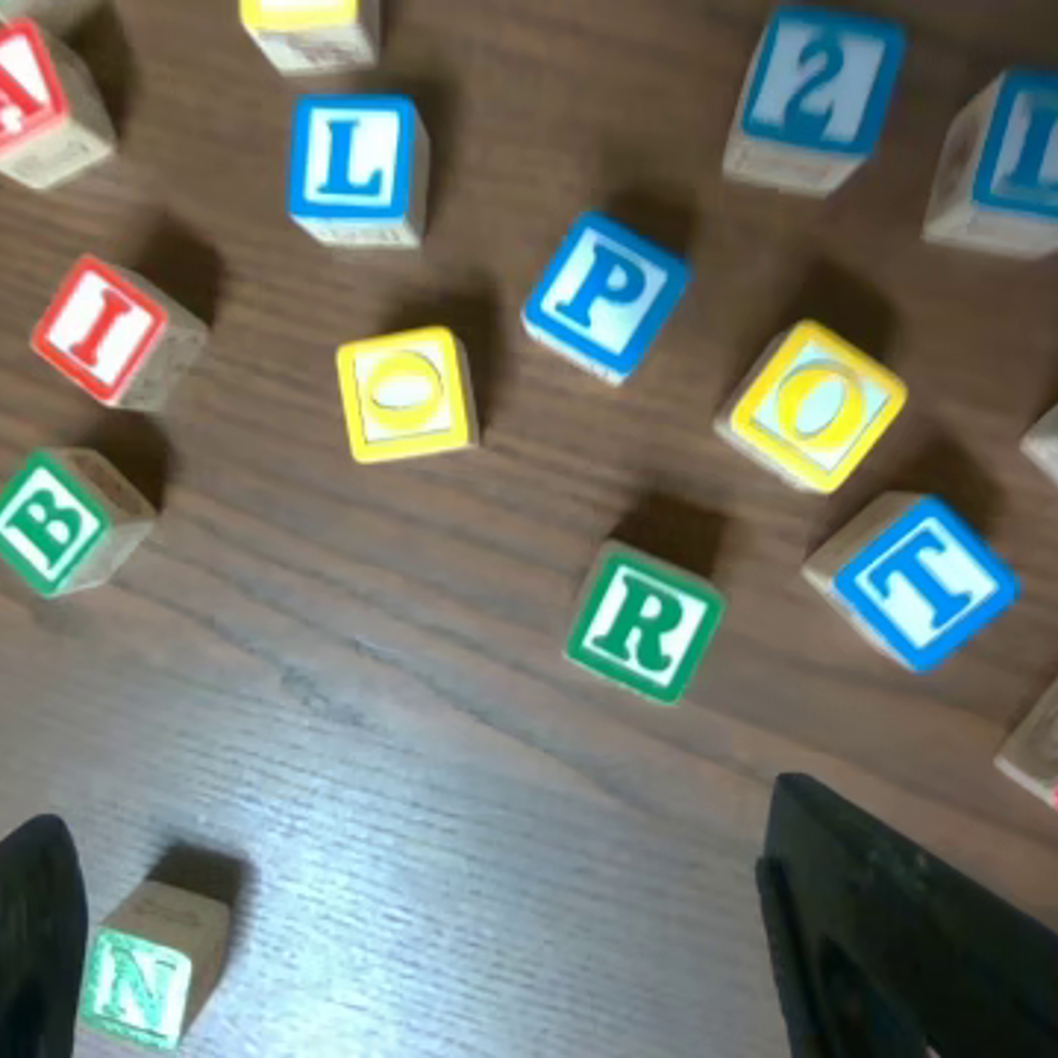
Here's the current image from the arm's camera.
the green-lettered cube seen at (648, 618), width
(Unit: centimeters) No need to be exact.
Answer: 3 centimetres
